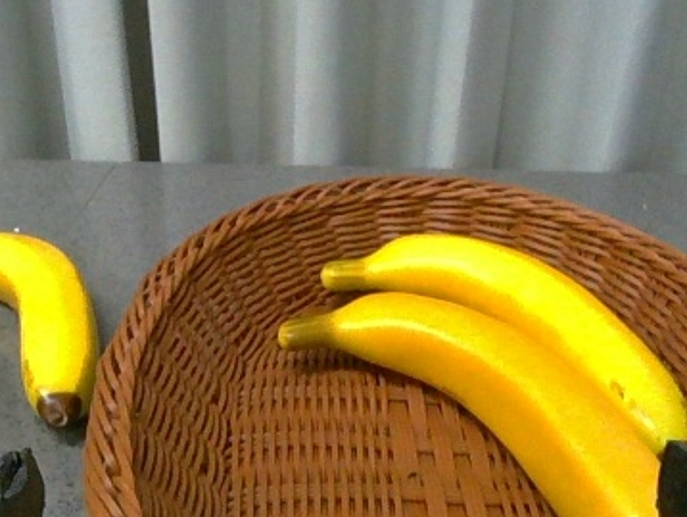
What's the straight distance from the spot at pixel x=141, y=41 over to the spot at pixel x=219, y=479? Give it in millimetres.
Somewhere around 426 millimetres.
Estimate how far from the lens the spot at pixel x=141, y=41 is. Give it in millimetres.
Somewhere near 610 millimetres.
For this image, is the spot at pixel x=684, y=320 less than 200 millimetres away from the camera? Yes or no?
no
